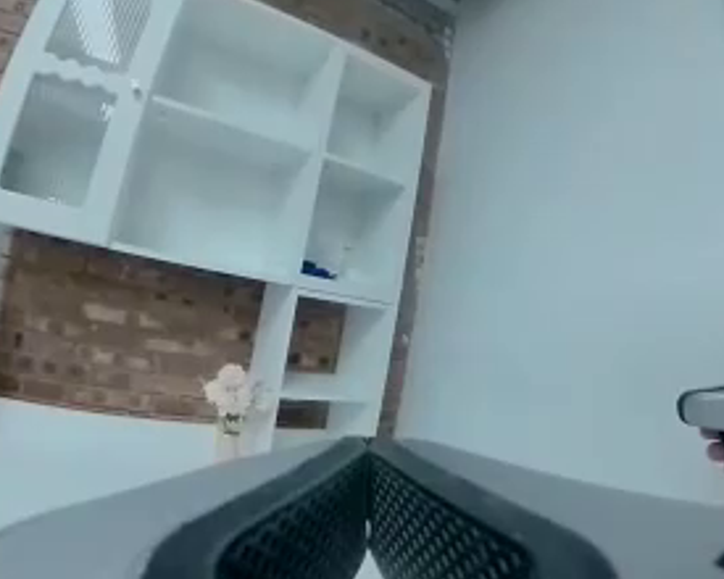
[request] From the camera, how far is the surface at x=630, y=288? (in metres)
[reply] 0.849 metres.
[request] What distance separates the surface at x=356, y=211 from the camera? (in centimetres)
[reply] 123.6 centimetres.
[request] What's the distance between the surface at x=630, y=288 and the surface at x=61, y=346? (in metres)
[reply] 1.447 metres.
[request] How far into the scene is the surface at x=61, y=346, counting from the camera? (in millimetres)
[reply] 916 millimetres.
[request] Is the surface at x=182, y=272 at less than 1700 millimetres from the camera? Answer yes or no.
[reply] Yes.
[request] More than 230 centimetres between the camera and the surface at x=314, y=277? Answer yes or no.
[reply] No.
